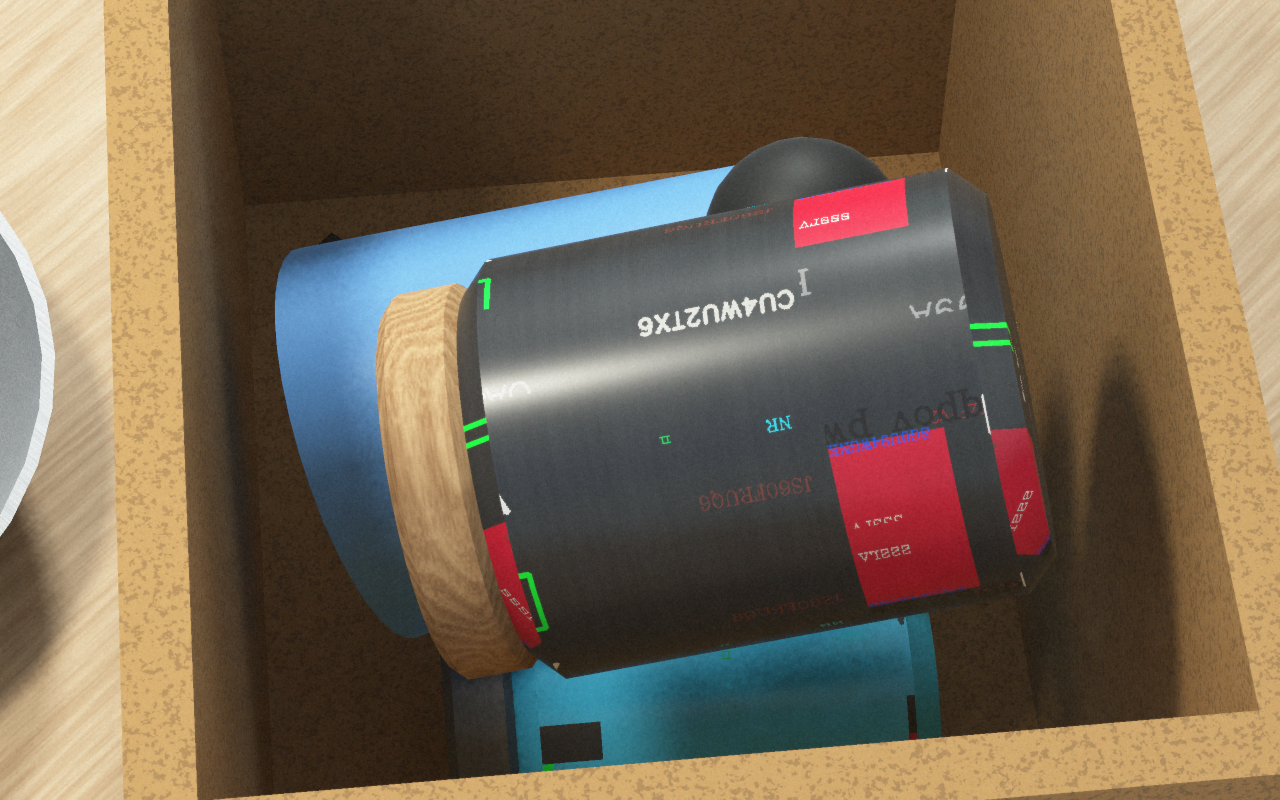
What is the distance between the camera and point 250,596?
82.6 cm

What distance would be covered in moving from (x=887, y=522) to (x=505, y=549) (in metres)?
0.067

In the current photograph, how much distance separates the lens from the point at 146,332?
66.5cm

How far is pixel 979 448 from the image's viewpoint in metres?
0.647

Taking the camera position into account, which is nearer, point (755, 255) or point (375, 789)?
point (375, 789)

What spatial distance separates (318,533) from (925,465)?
27.7 centimetres

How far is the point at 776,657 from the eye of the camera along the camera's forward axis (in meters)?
0.809

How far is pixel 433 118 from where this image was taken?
0.923 meters

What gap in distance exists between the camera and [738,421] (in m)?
0.651

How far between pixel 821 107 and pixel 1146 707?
0.252m

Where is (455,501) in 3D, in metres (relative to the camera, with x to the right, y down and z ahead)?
(-0.032, 0.018, 0.661)

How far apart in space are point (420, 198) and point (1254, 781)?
0.380 meters

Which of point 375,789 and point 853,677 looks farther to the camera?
point 853,677

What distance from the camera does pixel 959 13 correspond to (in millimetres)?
900

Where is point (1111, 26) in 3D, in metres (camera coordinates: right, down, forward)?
(0.089, -0.070, 0.707)

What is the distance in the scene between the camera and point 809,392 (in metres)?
0.650

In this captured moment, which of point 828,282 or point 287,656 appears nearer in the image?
point 828,282
